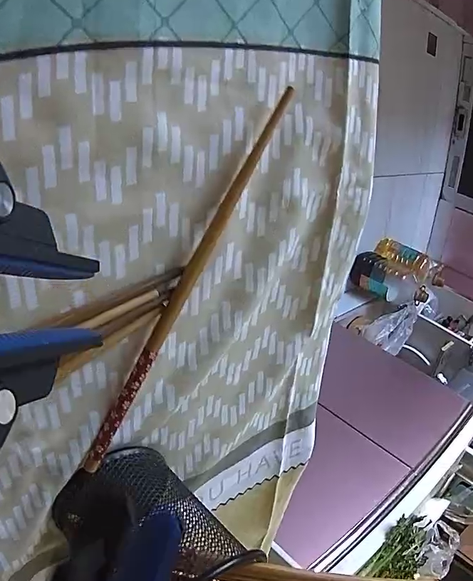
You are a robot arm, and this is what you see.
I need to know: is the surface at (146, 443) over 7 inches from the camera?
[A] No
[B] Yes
B
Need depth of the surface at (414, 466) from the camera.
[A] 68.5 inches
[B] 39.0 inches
B
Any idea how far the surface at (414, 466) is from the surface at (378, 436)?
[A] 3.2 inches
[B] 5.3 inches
B
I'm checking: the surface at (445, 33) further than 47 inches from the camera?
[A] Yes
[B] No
A
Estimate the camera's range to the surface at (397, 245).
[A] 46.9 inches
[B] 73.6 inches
B
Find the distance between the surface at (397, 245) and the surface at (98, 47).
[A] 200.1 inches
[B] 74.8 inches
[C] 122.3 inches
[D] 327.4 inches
B
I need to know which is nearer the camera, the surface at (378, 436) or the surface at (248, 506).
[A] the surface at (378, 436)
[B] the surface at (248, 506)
B
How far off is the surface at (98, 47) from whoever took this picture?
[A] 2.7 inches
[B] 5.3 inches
B
